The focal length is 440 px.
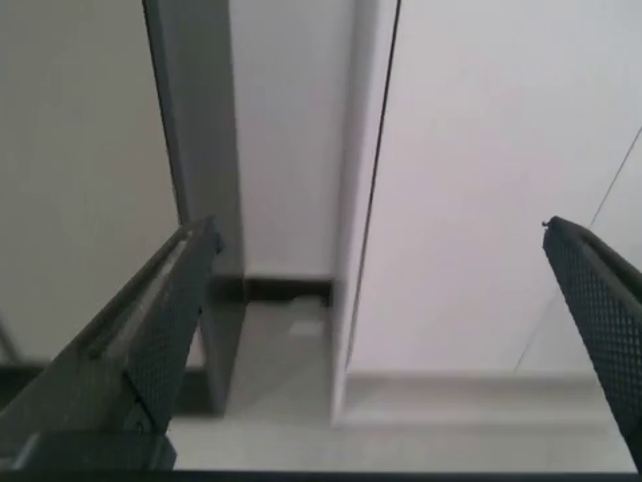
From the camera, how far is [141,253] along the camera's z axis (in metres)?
0.482

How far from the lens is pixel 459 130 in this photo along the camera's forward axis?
0.387m

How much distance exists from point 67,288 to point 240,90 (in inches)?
13.88

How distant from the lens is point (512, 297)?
1.724ft

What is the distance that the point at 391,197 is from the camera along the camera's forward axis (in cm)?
43.4

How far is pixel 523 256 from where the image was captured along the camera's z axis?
48.3 centimetres

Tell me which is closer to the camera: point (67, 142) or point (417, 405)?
point (67, 142)

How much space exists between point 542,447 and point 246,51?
30.30 inches

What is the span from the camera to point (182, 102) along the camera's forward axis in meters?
0.406

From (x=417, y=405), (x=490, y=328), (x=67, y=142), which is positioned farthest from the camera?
(x=417, y=405)

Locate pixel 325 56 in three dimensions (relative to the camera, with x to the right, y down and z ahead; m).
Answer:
(0.008, -0.258, 0.615)

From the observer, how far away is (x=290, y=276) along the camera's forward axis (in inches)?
34.64

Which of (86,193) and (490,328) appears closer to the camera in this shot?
(86,193)

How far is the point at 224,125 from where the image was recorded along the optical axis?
594 mm

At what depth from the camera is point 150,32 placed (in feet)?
1.130

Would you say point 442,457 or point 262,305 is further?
point 262,305

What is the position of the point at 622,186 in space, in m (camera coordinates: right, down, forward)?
(0.310, -0.056, 0.425)

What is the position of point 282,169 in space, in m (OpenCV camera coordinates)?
(-0.061, -0.118, 0.732)

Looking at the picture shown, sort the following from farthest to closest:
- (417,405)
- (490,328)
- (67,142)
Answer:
(417,405) → (490,328) → (67,142)

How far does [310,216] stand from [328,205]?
3.9 cm

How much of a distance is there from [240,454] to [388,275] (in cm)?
38.8

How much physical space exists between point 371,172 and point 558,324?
355 mm

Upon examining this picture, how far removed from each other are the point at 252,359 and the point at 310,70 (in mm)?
503
